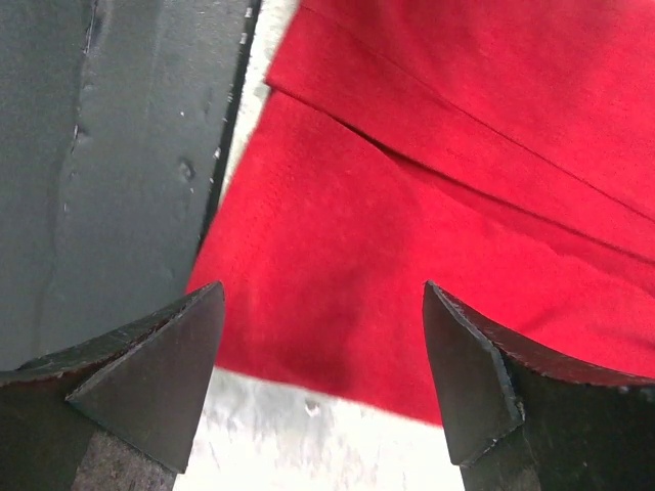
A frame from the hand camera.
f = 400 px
Question: How big is the gap between the gripper tips and the red fabric near (457, 143)?
Answer: 107 millimetres

